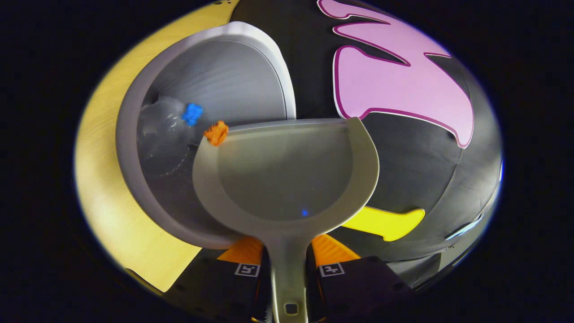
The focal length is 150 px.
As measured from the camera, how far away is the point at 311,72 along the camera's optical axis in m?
0.20

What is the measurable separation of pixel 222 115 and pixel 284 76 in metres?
0.12

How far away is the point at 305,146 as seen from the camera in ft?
0.56

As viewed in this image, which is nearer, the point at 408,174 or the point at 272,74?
the point at 272,74

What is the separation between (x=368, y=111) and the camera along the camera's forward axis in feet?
0.63

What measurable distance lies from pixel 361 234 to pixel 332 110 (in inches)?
13.89

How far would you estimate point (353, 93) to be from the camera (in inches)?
7.33

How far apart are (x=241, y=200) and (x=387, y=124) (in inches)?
9.90

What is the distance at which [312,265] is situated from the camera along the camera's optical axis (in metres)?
0.07

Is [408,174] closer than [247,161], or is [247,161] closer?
[247,161]

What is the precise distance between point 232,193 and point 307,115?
0.19 metres

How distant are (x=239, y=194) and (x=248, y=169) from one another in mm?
36

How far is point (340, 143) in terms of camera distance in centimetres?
16.4

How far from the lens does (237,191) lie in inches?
6.32

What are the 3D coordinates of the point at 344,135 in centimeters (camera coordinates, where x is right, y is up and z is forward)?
(7.1, 4.2, 16.5)

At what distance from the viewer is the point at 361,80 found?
0.552 feet

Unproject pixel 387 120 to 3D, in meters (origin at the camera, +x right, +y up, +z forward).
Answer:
(0.163, 0.083, 0.182)

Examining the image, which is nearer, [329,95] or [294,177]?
[294,177]

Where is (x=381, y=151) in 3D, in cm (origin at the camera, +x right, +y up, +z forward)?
(16.4, 2.6, 21.2)

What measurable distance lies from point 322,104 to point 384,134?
122 mm

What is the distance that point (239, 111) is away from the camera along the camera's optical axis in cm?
20.8
